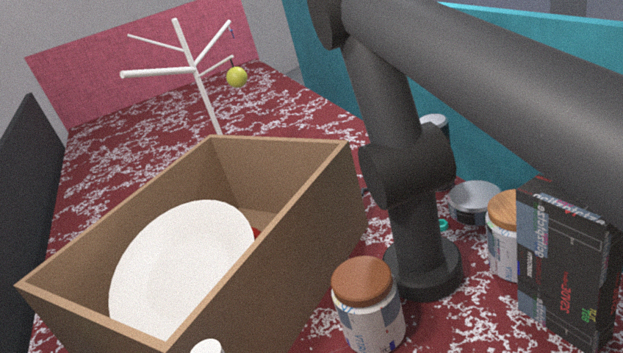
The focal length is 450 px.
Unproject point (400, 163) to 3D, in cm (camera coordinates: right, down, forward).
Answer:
(10.2, -1.5, 51.5)

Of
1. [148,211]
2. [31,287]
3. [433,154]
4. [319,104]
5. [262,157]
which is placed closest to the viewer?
[433,154]

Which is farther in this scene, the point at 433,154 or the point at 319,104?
the point at 319,104

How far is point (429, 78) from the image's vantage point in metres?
0.333

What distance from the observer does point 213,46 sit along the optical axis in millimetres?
1813

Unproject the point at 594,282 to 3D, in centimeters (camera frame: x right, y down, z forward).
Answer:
(27.6, 10.3, 43.7)

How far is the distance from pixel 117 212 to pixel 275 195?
27.8cm

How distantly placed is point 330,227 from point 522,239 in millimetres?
267

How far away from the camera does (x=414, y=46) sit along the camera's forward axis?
1.140 ft

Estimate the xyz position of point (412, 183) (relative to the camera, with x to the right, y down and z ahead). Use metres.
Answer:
(0.117, 0.008, 0.520)

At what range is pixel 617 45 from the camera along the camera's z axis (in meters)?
0.646

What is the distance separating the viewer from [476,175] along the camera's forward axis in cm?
110.4

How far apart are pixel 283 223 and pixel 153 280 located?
0.733ft

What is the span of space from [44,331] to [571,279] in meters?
0.793

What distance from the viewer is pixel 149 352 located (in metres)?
0.448

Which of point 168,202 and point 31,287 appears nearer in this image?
point 31,287

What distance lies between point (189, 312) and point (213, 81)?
1322 millimetres

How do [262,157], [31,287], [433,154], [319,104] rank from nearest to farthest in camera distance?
1. [433,154]
2. [31,287]
3. [262,157]
4. [319,104]

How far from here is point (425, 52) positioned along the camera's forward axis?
334mm

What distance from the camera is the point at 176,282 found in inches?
24.66

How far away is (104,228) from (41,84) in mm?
1232

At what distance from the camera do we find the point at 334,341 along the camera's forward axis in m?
0.593
